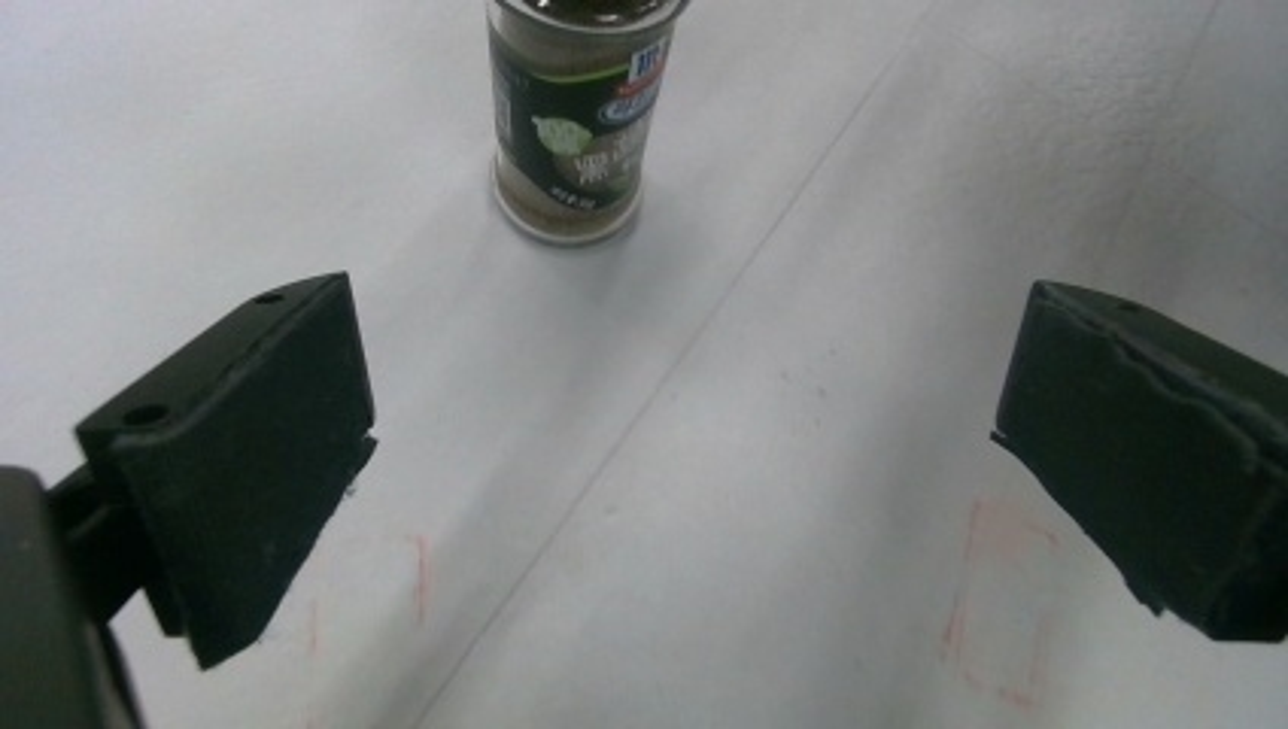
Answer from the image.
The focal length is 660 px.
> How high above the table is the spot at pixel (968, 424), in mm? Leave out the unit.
0
